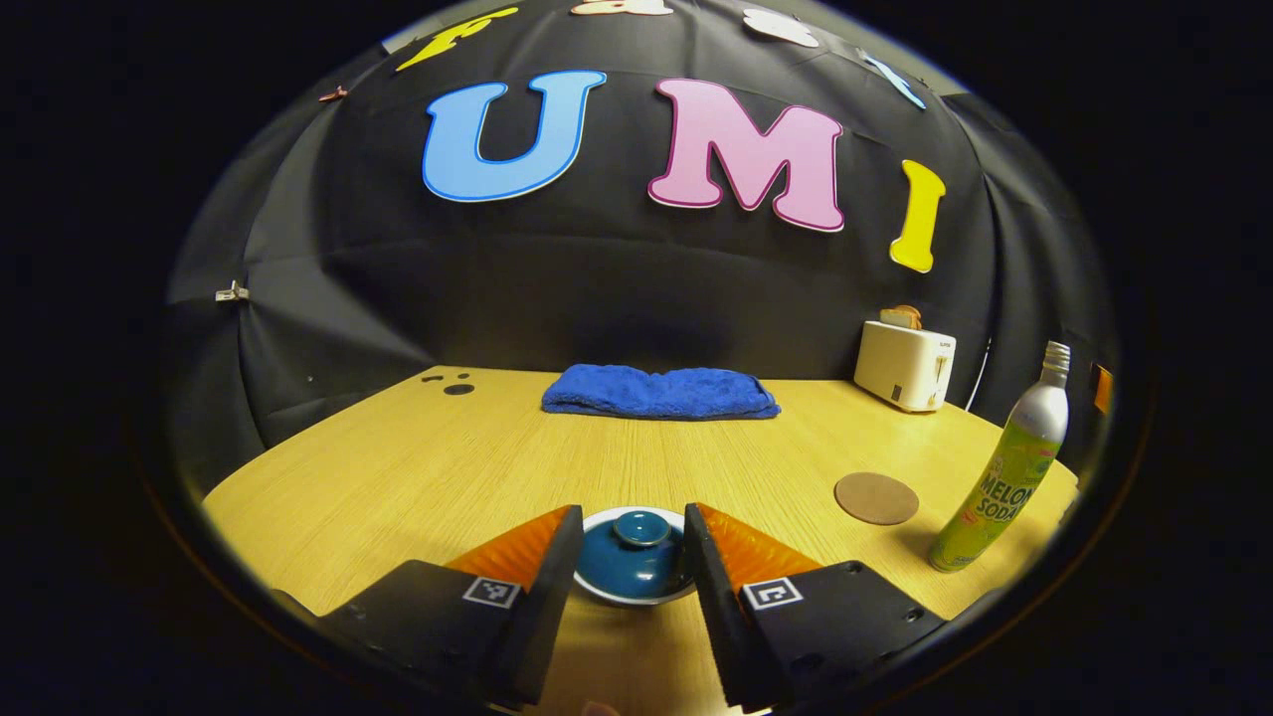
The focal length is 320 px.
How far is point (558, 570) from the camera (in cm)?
8.4
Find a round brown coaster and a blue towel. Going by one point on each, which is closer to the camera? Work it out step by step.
Round brown coaster: at (872, 495), depth ≈ 21.1 cm
Blue towel: at (696, 394), depth ≈ 46.3 cm
Comparison: 21.1 < 46.3
Answer: round brown coaster
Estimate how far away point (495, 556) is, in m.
0.084
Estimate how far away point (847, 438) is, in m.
0.342
